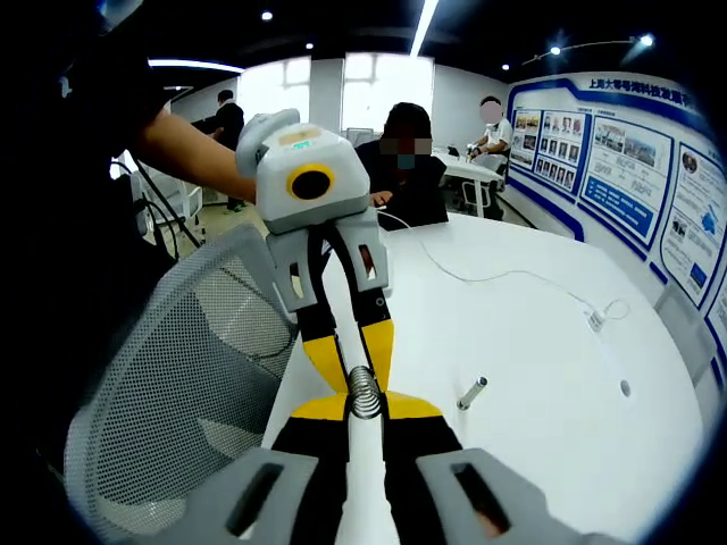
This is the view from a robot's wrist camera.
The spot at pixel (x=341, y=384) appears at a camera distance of 140 millimetres.
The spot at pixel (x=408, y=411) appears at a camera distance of 84 millimetres.
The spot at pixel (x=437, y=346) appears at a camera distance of 318 millimetres.
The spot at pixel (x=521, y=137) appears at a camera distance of 2871 millimetres.
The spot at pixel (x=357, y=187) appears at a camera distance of 144 millimetres.
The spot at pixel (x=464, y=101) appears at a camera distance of 3214 millimetres.
